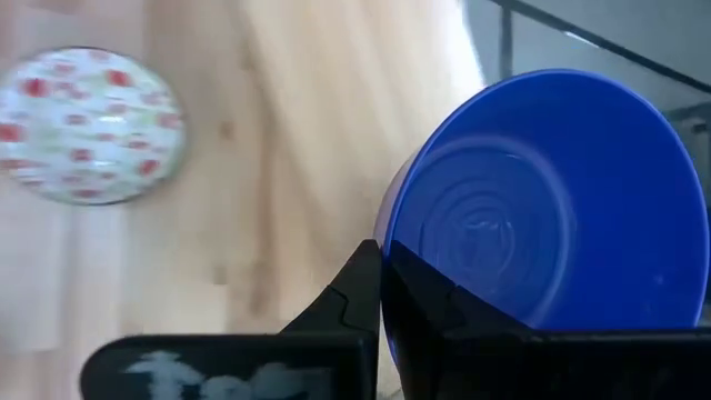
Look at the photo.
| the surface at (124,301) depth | 32 centimetres |
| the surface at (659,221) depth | 14 centimetres |
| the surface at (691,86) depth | 247 centimetres |
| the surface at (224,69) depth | 37 centimetres |
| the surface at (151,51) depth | 34 centimetres |
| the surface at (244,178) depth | 37 centimetres |
